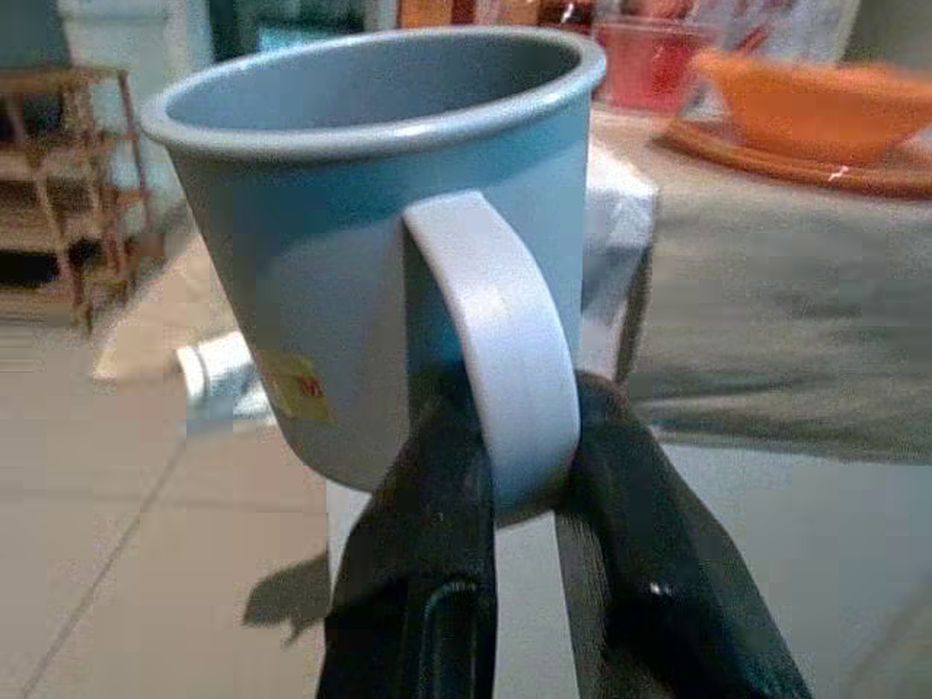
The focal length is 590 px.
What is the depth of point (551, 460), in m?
0.074
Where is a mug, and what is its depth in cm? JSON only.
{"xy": [383, 182], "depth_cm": 8.4}
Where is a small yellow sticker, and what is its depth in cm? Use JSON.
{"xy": [296, 392], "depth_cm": 12.0}
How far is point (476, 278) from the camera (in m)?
0.076
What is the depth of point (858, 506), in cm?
48.9
